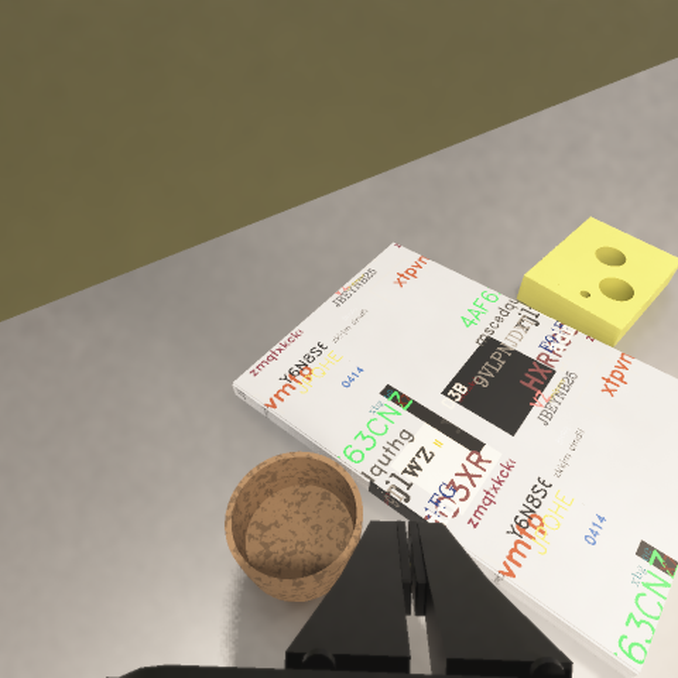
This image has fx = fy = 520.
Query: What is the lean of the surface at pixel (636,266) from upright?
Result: 90 deg.
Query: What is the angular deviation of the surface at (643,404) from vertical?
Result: 90 deg.
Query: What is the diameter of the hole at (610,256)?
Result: 2.1 centimeters.
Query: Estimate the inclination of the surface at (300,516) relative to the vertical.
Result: 90 deg.
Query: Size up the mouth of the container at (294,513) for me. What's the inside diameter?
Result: 5.6 centimeters.
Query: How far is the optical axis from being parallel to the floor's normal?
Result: 41 deg.
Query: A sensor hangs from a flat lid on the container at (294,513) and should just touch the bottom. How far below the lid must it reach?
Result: 2.7 centimeters.
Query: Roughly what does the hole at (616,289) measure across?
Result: 2.3 centimeters.
